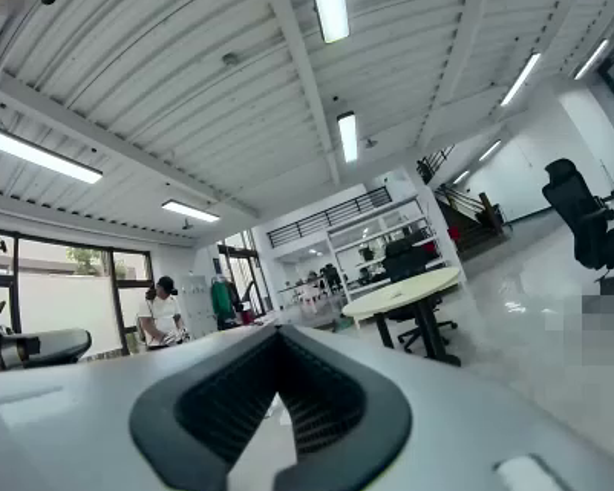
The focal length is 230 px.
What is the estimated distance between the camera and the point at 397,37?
1715mm

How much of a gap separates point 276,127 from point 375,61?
4.599ft

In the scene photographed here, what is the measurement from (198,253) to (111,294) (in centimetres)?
239.4

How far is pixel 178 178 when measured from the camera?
8.545 feet

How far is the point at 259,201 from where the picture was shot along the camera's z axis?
461.5 cm

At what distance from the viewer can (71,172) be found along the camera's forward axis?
1424mm

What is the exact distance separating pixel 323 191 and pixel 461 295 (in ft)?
10.638

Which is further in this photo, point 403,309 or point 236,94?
point 403,309

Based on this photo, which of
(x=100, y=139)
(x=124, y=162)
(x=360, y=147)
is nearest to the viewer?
(x=100, y=139)

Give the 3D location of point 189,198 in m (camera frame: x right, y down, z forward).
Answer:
(-1.953, -0.759, 3.452)

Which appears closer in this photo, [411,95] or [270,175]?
[411,95]

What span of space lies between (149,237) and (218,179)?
2.144m

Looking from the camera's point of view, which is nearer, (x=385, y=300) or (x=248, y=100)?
(x=385, y=300)

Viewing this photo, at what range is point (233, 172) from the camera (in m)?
3.226

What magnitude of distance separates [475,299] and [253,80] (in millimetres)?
3829

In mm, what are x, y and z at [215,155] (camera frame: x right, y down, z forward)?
(-1184, -1160, 2674)

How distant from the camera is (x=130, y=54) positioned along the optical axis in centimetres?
102.3

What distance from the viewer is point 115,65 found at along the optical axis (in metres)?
1.035

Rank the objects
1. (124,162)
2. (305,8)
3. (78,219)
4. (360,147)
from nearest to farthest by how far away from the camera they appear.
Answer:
(305,8)
(124,162)
(78,219)
(360,147)

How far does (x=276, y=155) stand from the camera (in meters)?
3.227

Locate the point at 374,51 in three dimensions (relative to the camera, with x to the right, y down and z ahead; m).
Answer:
(0.753, -1.955, 1.849)

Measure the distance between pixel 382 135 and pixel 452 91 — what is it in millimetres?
1378

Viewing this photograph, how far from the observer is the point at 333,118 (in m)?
2.797
